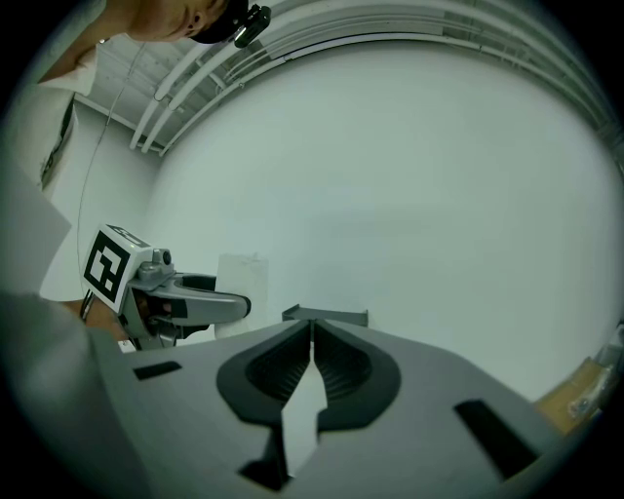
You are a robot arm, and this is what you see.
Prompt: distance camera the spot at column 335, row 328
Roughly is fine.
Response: 82 mm, roughly.

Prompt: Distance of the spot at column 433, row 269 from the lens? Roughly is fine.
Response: 265 mm from the camera.

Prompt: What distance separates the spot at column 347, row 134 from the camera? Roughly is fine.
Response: 385 mm.

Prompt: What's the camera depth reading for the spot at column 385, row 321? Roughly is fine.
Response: About 281 mm from the camera.

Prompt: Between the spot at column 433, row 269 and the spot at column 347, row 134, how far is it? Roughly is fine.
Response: Just about 444 mm.

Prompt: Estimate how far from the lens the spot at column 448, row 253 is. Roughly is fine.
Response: The spot at column 448, row 253 sits about 258 mm away.

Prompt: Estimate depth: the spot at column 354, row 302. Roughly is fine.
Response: The depth is 310 mm.

